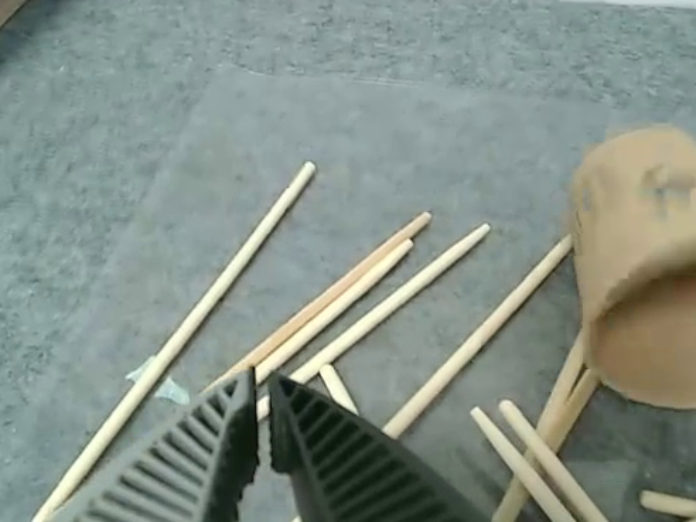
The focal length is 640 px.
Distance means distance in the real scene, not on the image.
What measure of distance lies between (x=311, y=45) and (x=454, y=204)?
0.148 metres

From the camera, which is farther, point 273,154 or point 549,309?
point 273,154

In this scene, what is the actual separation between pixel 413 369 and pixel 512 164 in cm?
12.4

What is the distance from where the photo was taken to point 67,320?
0.837 feet

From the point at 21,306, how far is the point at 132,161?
0.305 ft

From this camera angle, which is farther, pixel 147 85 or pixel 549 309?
pixel 147 85

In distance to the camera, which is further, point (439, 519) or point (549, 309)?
point (549, 309)

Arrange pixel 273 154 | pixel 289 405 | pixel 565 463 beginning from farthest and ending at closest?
pixel 273 154 > pixel 565 463 > pixel 289 405

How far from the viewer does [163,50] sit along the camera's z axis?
379mm

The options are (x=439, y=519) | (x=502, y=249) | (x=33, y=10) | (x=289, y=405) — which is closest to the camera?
(x=439, y=519)

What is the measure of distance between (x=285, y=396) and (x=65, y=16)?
376 mm

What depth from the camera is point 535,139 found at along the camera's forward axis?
1.055ft

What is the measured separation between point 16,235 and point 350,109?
176mm

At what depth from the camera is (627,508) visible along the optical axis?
0.684 feet

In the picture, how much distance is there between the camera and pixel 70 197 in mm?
301

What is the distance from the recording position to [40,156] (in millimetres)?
320

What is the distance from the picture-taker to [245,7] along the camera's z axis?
1.339 ft

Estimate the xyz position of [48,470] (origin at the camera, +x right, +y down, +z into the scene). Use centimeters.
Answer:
(-10.4, 7.3, 21.5)

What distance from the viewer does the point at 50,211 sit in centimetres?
29.5

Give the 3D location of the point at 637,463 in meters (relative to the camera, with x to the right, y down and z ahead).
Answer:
(0.096, 0.067, 0.218)

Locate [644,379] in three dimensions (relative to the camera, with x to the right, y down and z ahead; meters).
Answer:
(0.103, 0.041, 0.229)

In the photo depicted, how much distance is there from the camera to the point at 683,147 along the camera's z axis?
0.231m

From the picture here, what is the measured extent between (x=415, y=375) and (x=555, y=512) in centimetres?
6.4
